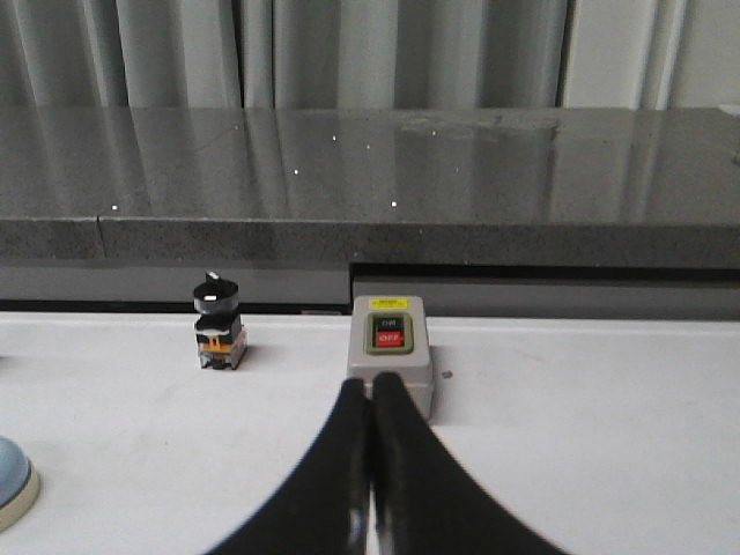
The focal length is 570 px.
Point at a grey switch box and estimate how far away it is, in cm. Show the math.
Position in the image: (389, 340)
Edges: (348, 357), (430, 357)
Span in pixels = 430 - 348 = 82 px
Real span ~ 5.6 cm
Distance from the camera = focal length * real span / span in pixels = 570 * 5.6 / 82 = 38.9 cm
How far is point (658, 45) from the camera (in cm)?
97.8
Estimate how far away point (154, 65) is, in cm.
106.7
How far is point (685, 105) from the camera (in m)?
1.016
